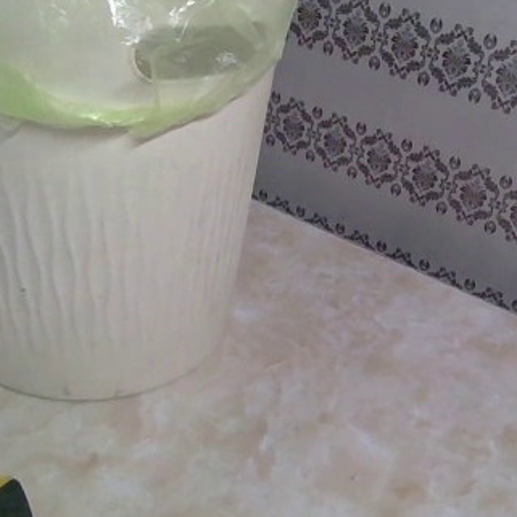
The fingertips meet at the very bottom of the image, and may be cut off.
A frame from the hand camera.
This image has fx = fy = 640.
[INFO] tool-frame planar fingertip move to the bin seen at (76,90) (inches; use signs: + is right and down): (-5.2, -0.8)
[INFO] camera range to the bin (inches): 12.2
